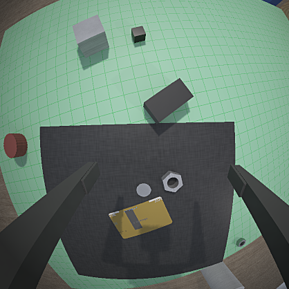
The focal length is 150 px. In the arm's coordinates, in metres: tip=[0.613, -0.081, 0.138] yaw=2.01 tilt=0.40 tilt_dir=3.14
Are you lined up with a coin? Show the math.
Coin: pixel (143, 190)
Spot straight below the gripper: (151, 153)
Error right in the image ≈ -0.010 m
Error up in the image ≈ -0.052 m
Image right, in the arm's axes = (cos(yaw), sin(yaw)) = (cos(2.01), sin(2.01)) = (-0.425, 0.905)
Image up, in the arm's axes = (-sin(yaw), cos(yaw)) = (-0.905, -0.425)
Move = error right · image right + error up · image up = -0.010 · (-0.425, 0.905) + (-0.052) · (-0.905, -0.425) = (0.051, 0.013) m
New position = tip + move = (0.613, -0.081) + (0.051, 0.013) = (0.664, -0.068) m
Distance to move = √(0.051² + 0.013²) = 0.053 m
Lined up (within 0.02 m)? 0.053 ≥ 0.02, so no
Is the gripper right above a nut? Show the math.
Nut: pixel (174, 186)
Spot straight below the gripper: (151, 153)
Error right in the image ≈ 0.032 m
Error up in the image ≈ -0.046 m
Image right, in the arm's axes = (cos(yaw), sin(yaw)) = (cos(2.01), sin(2.01)) = (-0.425, 0.905)
Image up, in the arm's axes = (-sin(yaw), cos(yaw)) = (-0.905, -0.425)
Move = error right · image right + error up · image up = 0.032 · (-0.425, 0.905) + (-0.046) · (-0.905, -0.425) = (0.028, 0.049) m
New position = tip + move = (0.613, -0.081) + (0.028, 0.049) = (0.641, -0.032) m
Distance to move = √(0.028² + 0.049²) = 0.056 m
Lined up (within 0.02 m)? 0.056 ≥ 0.02, so no
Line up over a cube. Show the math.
Cube: pixel (138, 34)
Spot straight below the gripper: (151, 153)
Error right in the image ≈ -0.028 m
Error up in the image ≈ 0.175 m
Image right, in the arm's axes = (cos(yaw), sin(yaw)) = (cos(2.01), sin(2.01)) = (-0.425, 0.905)
Image up, in the arm's axes = (-sin(yaw), cos(yaw)) = (-0.905, -0.425)
Move = error right · image right + error up · image up = -0.028 · (-0.425, 0.905) + 0.175 · (-0.905, -0.425) = (-0.146, -0.100) m
New position = tip + move = (0.613, -0.081) + (-0.146, -0.100) = (0.467, -0.181) m
Distance to move = √((-0.146)² + (-0.100)²) = 0.177 m
Lined up to begin with (within 0.02 m)? 0.177 ≥ 0.02, so no
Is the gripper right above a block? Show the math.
Block: pixel (167, 100)
Spot straight below the gripper: (151, 153)
Error right in the image ≈ 0.017 m
Error up in the image ≈ 0.069 m
Image right, in the arm's axes = (cos(yaw), sin(yaw)) = (cos(2.01), sin(2.01)) = (-0.425, 0.905)
Image up, in the arm's axes = (-sin(yaw), cos(yaw)) = (-0.905, -0.425)
Move = error right · image right + error up · image up = 0.017 · (-0.425, 0.905) + 0.069 · (-0.905, -0.425) = (-0.070, -0.014) m
New position = tip + move = (0.613, -0.081) + (-0.070, -0.014) = (0.543, -0.095) m
Distance to move = √((-0.070)² + (-0.014)²) = 0.071 m
Lined up (within 0.02 m)? 0.071 ≥ 0.02, so no
